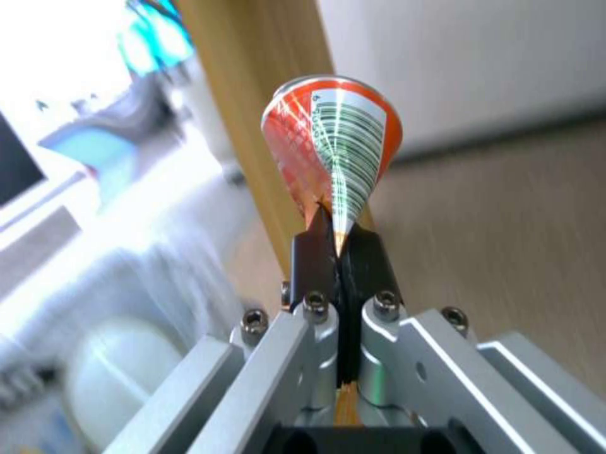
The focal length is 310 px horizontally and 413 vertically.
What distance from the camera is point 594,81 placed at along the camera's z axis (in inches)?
29.06

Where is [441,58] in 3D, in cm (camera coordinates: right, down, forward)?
(39.9, -36.1, 85.7)

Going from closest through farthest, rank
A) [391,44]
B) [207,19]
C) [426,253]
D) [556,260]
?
[207,19] → [556,260] → [426,253] → [391,44]

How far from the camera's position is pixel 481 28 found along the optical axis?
0.786 metres

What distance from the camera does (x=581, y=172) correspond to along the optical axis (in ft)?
2.101

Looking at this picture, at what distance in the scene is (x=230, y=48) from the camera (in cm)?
43.9

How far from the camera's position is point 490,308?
0.537 m

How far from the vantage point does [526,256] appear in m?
0.570

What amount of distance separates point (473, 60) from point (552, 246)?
1.504 feet

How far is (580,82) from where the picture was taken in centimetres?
75.0

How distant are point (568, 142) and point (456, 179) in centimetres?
25.1

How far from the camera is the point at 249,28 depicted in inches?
18.99

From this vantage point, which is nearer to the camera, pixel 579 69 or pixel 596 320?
pixel 596 320

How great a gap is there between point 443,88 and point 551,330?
600mm

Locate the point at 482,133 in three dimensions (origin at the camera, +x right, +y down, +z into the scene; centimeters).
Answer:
(53.4, -20.6, 88.4)

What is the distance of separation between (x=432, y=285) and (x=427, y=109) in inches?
19.12

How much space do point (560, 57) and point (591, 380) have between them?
638mm

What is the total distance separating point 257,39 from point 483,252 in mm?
540

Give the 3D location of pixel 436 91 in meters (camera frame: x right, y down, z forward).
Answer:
(0.403, -0.304, 0.899)

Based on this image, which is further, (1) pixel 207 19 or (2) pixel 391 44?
(2) pixel 391 44

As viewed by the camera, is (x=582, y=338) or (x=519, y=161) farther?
(x=519, y=161)

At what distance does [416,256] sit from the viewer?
70.2 cm

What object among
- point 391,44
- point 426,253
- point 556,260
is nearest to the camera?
point 556,260
